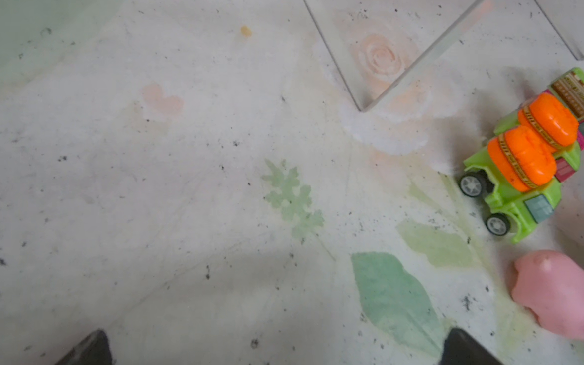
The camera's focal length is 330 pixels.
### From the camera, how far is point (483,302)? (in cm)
Close to 16.8cm.

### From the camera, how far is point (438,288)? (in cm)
Close to 16.0cm.

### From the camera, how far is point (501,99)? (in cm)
Close to 24.1cm.

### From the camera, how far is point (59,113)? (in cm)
Close to 11.6cm.

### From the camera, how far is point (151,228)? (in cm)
Close to 11.7cm.

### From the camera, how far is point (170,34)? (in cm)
Close to 14.6cm.

